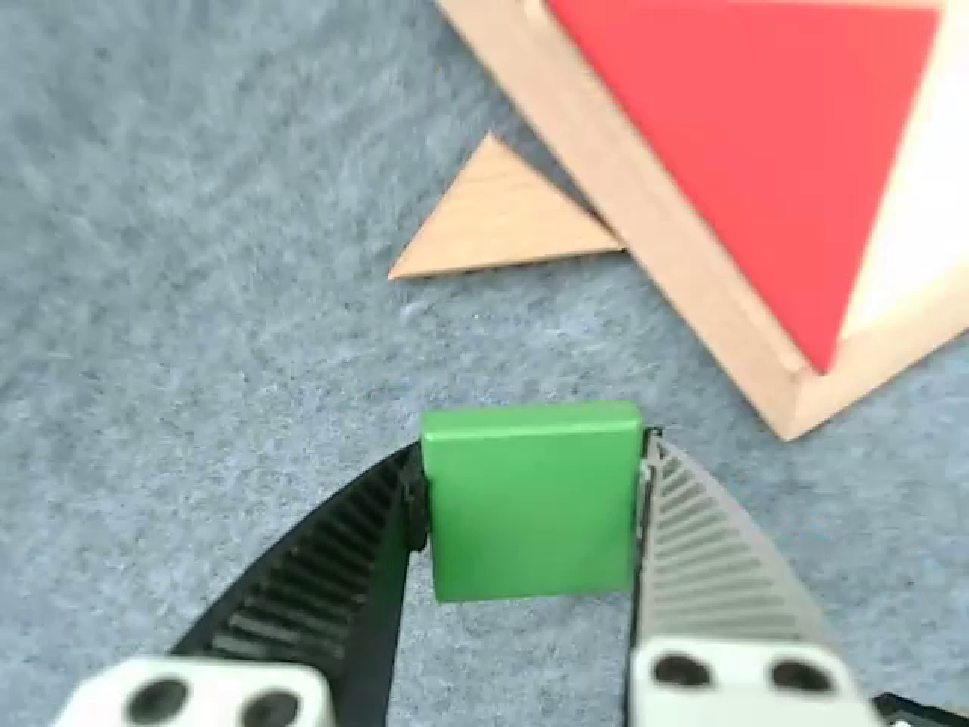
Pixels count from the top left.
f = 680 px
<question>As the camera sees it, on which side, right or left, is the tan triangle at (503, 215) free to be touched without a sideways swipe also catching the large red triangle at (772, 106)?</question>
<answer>left</answer>
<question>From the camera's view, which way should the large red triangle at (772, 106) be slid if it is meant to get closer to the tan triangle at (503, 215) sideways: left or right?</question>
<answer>left</answer>
